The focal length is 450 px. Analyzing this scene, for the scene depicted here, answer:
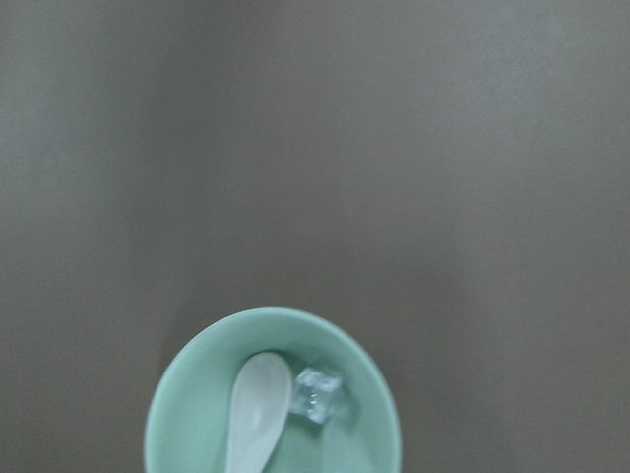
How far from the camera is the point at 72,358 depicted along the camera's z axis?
32.2cm

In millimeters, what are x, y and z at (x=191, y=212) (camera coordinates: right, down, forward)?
(-90, -16, 328)

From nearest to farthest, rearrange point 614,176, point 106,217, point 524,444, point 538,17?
1. point 524,444
2. point 614,176
3. point 538,17
4. point 106,217

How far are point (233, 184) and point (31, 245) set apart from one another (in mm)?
167

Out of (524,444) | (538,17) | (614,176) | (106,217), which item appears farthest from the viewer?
(106,217)

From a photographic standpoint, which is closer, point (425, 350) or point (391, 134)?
point (425, 350)

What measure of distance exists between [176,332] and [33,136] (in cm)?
21.0

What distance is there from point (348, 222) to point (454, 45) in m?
0.144

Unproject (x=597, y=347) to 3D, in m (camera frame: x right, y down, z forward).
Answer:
(0.160, 0.064, 0.259)

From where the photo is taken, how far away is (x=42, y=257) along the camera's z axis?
0.345m

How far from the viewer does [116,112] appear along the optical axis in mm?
361

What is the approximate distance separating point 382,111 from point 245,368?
193 millimetres

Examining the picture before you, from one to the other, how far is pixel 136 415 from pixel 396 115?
26.8 cm

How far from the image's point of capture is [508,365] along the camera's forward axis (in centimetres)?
26.6

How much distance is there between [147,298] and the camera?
321mm

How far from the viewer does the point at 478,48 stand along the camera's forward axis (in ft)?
1.024

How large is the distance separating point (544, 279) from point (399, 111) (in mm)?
143

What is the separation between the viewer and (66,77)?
37.9 cm

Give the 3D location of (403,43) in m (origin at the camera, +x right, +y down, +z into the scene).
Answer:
(0.062, -0.136, 0.324)

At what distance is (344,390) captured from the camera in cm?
26.5

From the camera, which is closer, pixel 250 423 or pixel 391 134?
pixel 250 423

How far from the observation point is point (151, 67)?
36.4 cm
